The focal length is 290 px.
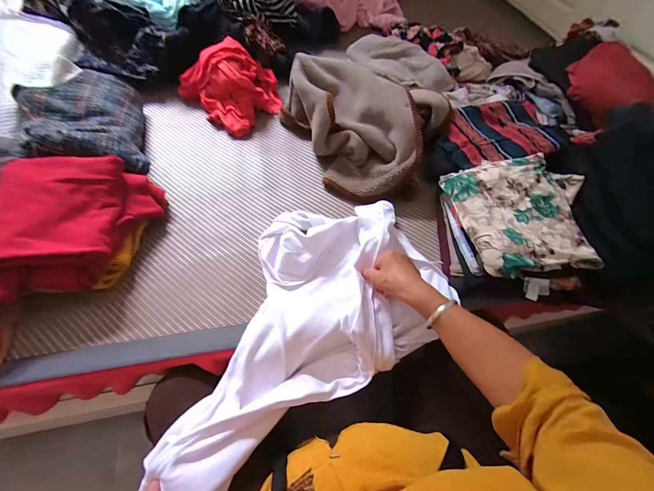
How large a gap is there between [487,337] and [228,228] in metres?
0.501

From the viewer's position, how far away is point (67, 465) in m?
0.698

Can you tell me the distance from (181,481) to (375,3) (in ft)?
4.635

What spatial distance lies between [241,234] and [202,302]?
0.156m

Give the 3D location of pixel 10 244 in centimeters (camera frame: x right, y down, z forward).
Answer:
(-48.2, -0.1, 43.4)

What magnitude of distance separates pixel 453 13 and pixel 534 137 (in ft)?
4.267

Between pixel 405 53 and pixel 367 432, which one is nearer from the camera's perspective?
pixel 367 432

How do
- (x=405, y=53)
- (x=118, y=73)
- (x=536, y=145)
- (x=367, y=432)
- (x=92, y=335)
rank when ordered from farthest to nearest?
(x=405, y=53) > (x=118, y=73) > (x=536, y=145) > (x=92, y=335) > (x=367, y=432)

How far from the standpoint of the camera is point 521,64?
0.835 metres

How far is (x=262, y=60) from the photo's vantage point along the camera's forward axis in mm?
822

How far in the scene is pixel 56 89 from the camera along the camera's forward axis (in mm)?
600

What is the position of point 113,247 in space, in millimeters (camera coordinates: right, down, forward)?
(-366, 4, 488)

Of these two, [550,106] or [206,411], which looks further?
[550,106]

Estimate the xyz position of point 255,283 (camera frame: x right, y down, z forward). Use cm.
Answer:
(-13.4, 7.1, 53.3)

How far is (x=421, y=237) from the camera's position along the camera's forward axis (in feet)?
2.044

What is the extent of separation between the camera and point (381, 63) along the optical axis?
875 mm

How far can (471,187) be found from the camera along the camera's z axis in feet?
1.762

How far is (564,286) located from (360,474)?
0.442 metres

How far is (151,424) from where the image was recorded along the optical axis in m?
0.446

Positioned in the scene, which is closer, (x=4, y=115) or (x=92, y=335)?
(x=92, y=335)

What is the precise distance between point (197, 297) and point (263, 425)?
242 mm

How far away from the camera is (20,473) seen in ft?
2.216

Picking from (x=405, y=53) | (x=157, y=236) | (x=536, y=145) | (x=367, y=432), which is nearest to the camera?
(x=367, y=432)
